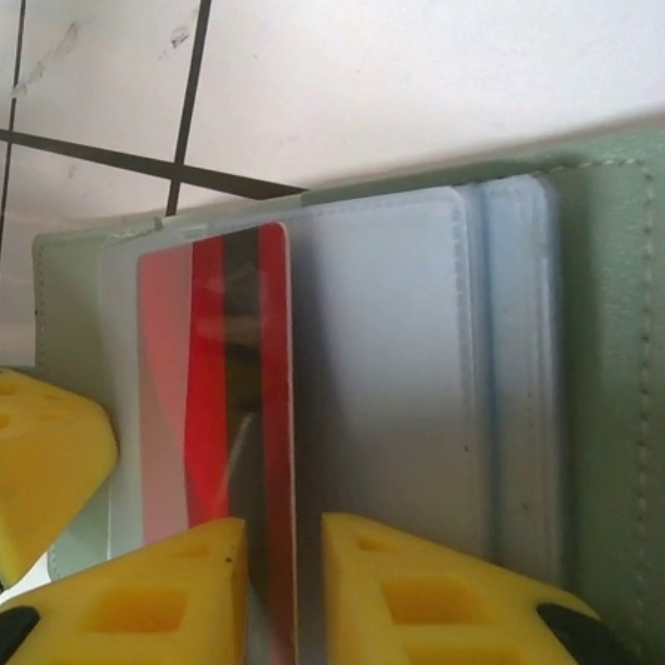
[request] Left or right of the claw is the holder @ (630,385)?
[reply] Right
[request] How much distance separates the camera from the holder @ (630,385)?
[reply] About 0.070 meters
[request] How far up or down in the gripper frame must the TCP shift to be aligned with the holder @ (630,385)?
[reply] Up: 0.035 meters
